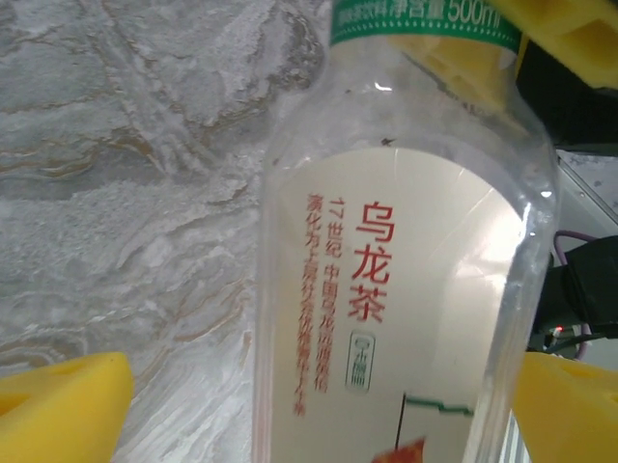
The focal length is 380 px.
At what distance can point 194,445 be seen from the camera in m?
0.236

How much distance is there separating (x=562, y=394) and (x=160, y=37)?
37.1cm

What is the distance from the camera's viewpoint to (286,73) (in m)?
0.383

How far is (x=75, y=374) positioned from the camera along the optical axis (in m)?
0.077

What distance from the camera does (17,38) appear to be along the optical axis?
0.268 m

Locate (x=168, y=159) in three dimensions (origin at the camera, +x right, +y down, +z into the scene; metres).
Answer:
(-0.112, -0.056, 0.292)

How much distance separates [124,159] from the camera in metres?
0.276

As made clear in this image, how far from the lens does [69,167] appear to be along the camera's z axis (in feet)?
0.838

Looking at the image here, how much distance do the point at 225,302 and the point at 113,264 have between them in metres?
0.079

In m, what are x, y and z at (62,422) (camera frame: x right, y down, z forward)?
(-0.048, 0.036, 0.071)

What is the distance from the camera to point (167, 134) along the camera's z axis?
29.9cm

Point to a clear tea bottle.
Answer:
(406,271)

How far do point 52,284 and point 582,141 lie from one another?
0.270 m

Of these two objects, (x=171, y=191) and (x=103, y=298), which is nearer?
(x=103, y=298)

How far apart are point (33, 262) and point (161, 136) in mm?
127

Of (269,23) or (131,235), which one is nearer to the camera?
(131,235)

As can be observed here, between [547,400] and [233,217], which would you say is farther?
[233,217]

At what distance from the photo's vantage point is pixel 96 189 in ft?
0.851
